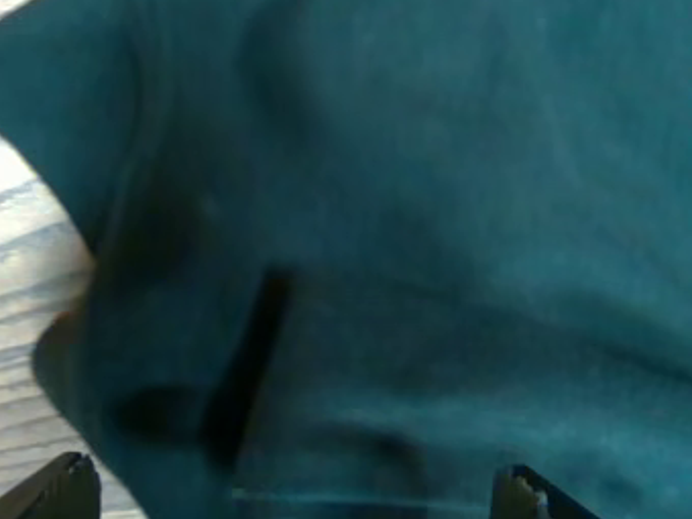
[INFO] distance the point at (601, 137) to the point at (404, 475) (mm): 115
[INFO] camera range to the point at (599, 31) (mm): 199
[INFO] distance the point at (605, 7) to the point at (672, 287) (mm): 87
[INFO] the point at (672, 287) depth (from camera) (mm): 210
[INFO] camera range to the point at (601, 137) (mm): 202
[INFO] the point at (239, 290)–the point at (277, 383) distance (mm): 29
